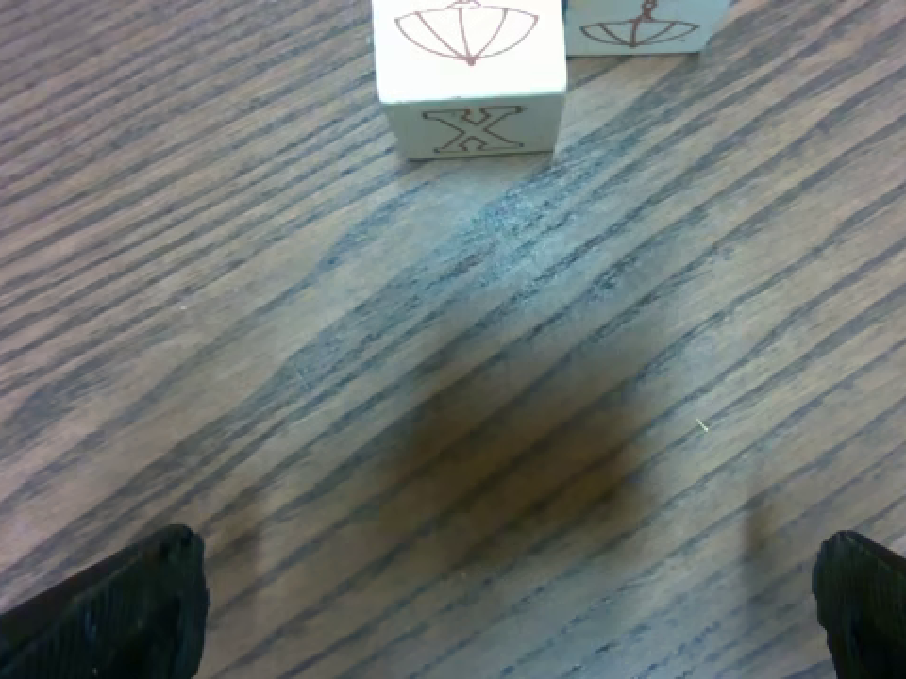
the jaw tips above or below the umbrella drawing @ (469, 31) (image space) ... below
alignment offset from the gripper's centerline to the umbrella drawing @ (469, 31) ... left: 0.009 m / up: 0.075 m
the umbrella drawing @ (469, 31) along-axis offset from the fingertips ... 0.033 m
